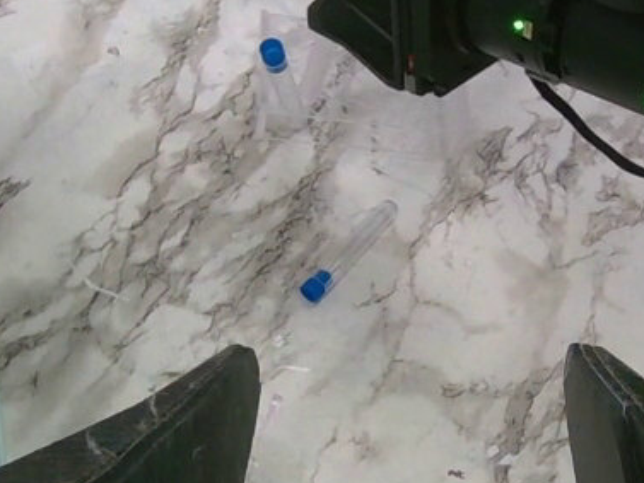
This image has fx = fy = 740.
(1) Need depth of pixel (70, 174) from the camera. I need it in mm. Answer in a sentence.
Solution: From the lens, pixel (70, 174) is about 444 millimetres away.
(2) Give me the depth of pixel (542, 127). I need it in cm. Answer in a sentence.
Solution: The camera is separated from pixel (542, 127) by 52.3 centimetres.
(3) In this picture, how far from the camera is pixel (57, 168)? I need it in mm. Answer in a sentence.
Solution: From the lens, pixel (57, 168) is about 445 millimetres away.
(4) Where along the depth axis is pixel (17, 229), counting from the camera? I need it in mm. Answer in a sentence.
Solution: The distance from the camera to pixel (17, 229) is 424 millimetres.
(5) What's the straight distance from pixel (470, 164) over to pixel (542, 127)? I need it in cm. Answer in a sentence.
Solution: The Euclidean distance from pixel (470, 164) to pixel (542, 127) measures 7.2 centimetres.
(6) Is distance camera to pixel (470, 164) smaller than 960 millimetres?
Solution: Yep
